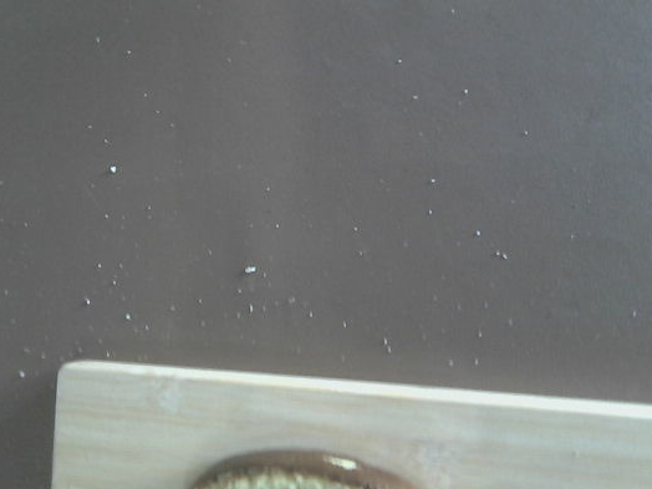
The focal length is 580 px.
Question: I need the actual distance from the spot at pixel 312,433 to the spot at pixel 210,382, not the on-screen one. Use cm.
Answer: 4.7

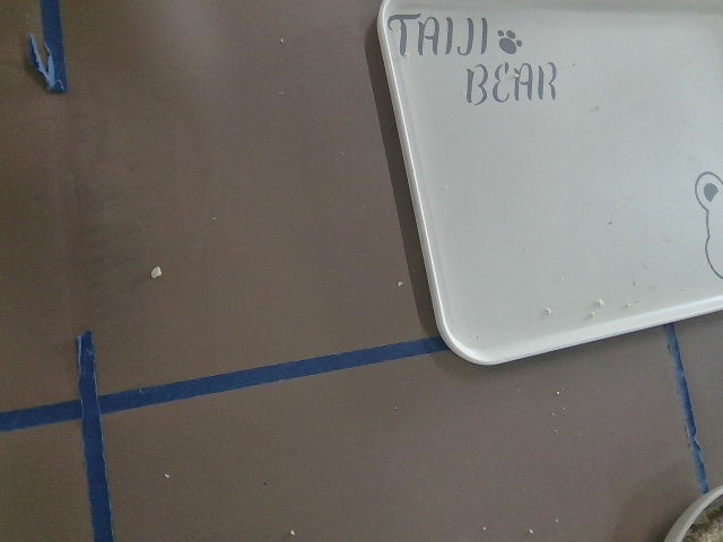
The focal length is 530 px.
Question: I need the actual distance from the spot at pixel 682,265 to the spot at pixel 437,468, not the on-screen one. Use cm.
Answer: 25.6

